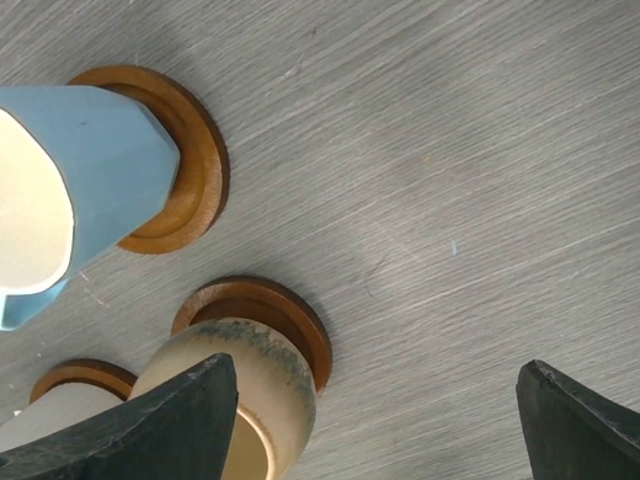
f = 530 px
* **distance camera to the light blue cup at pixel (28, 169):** 20.6 centimeters
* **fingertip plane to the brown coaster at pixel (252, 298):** 13.6 centimeters
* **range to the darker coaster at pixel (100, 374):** 38.0 centimeters
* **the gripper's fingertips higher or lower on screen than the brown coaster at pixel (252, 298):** Lower
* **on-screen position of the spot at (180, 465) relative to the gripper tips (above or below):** Below
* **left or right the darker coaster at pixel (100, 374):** Left
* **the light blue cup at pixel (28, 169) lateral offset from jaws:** 13.7 centimeters to the left
